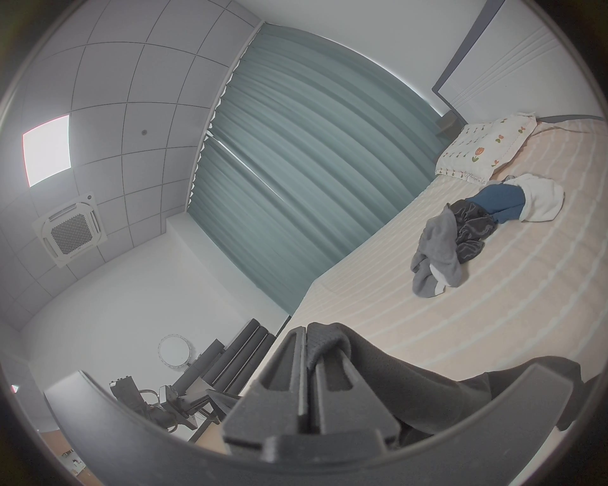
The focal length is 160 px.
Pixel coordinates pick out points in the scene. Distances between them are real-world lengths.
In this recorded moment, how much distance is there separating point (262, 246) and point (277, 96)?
1896 millimetres

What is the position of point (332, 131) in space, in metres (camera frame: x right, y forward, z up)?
(0.271, 1.353, 1.062)

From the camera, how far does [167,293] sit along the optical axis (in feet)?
6.96

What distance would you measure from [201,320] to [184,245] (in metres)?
1.32

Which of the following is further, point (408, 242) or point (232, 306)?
point (232, 306)

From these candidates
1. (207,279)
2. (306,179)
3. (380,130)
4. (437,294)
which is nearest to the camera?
(437,294)

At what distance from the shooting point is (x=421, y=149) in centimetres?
111.5

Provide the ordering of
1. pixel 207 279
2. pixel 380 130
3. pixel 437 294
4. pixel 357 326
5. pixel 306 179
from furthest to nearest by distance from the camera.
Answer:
pixel 207 279 → pixel 306 179 → pixel 380 130 → pixel 357 326 → pixel 437 294

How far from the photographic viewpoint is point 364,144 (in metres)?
1.30

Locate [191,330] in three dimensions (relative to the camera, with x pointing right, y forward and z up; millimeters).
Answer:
(-1744, 2049, -1345)

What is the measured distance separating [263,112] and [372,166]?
1.32m

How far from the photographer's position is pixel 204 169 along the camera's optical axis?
2.19 m

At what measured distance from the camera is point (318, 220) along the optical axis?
1.81 m

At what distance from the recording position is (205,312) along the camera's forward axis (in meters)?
2.33

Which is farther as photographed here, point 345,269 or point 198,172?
point 198,172

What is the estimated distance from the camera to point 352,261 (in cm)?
121.6

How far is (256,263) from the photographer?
100.15 inches

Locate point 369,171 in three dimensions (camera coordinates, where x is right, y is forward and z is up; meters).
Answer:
(0.616, 1.386, 0.664)

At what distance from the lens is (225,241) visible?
264.6 cm

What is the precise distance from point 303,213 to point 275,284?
1.32m

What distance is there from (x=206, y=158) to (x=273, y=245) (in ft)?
5.56

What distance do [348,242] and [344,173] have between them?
0.74 meters

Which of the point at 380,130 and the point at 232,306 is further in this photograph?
the point at 232,306
